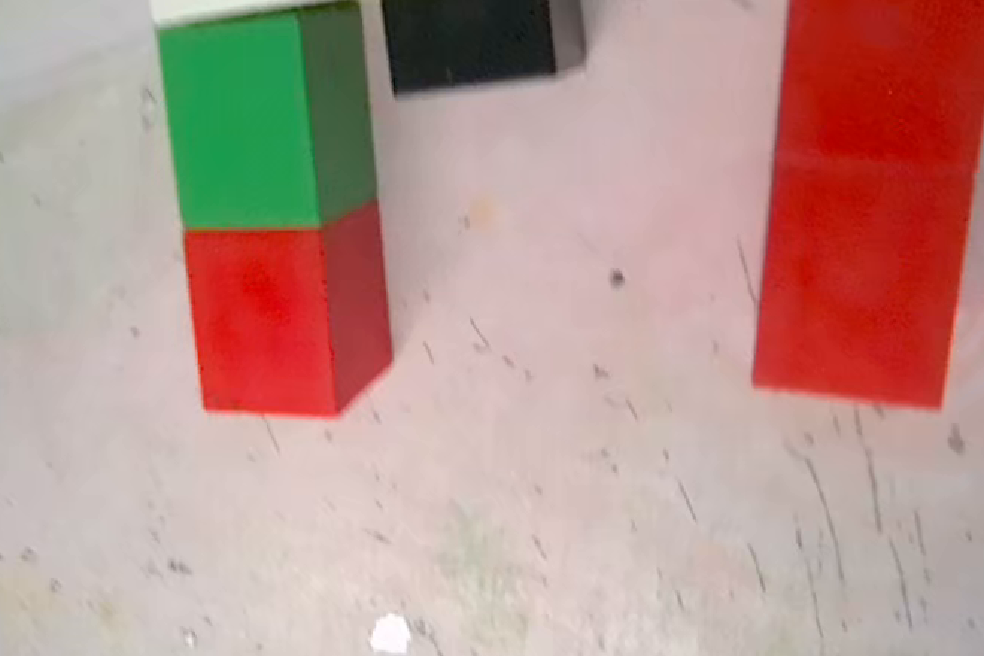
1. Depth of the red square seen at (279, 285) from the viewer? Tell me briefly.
It's roughly 211 millimeters from the lens.
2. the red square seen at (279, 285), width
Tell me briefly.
About 43 millimeters.
